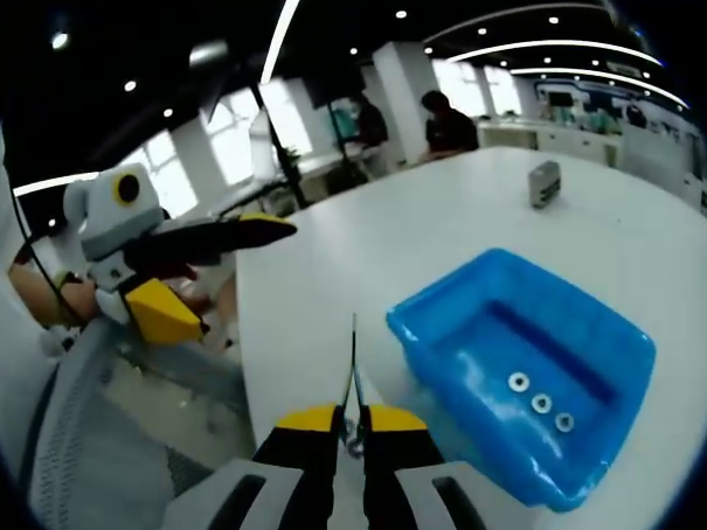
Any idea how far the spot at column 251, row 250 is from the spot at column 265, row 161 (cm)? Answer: Just about 34.4 cm.
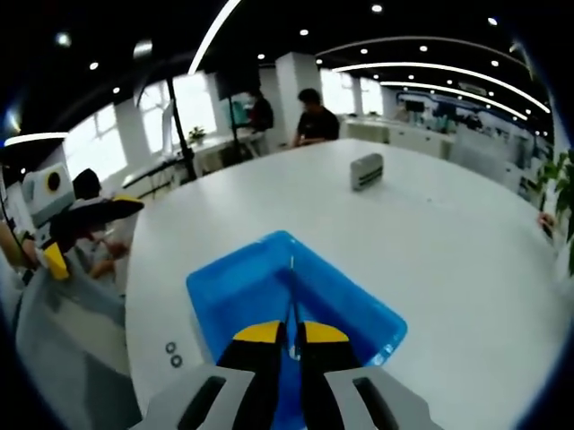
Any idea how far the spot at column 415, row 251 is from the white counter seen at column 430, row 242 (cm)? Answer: Just about 4.0 cm.
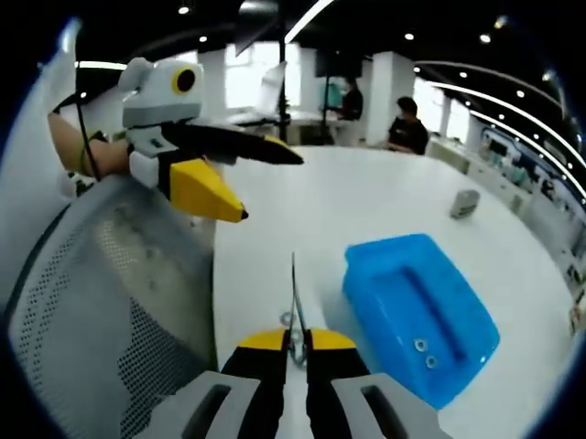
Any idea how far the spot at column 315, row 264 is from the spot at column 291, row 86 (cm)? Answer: Just about 409.1 cm.
